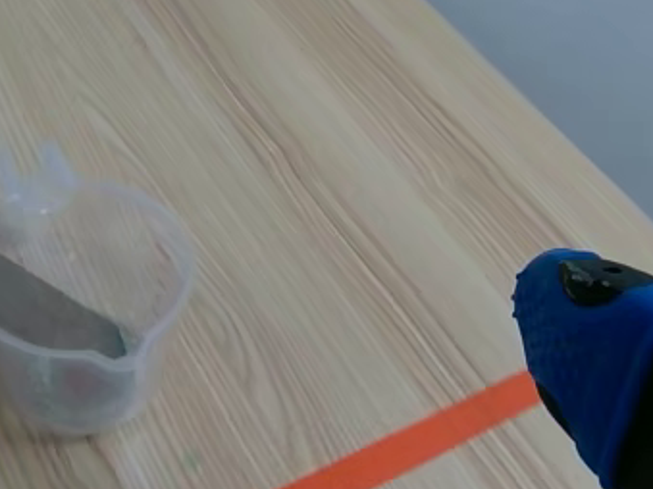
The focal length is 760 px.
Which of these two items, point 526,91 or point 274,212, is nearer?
point 274,212

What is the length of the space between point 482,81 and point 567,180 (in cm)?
11.2

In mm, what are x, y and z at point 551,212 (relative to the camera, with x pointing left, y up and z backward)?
(-155, 22, -531)

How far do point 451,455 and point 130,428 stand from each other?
6.43 inches

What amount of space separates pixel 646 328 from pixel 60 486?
1.000 feet

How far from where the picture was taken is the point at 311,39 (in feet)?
1.95

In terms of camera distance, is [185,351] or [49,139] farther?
[49,139]

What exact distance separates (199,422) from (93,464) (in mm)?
54

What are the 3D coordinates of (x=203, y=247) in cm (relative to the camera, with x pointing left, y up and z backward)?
(7.2, -0.2, -43.8)

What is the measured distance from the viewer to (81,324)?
0.35 meters

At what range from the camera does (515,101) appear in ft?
1.99

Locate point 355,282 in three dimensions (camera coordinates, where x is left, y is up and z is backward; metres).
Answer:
(-0.016, -0.022, -0.448)

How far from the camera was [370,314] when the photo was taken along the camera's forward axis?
1.430ft

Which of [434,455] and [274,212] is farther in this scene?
[274,212]

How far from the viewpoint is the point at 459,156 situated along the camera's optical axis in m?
0.55

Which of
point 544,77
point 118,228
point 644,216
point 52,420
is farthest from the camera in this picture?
point 544,77

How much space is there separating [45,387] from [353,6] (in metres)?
0.45

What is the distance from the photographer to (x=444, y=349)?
43.3 centimetres

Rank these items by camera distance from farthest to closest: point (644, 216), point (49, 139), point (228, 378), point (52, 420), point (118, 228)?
1. point (644, 216)
2. point (49, 139)
3. point (118, 228)
4. point (228, 378)
5. point (52, 420)

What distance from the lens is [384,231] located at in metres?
0.48

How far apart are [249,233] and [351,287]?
0.07m

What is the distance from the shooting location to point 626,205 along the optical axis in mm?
556

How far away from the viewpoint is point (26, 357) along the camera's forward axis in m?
0.28
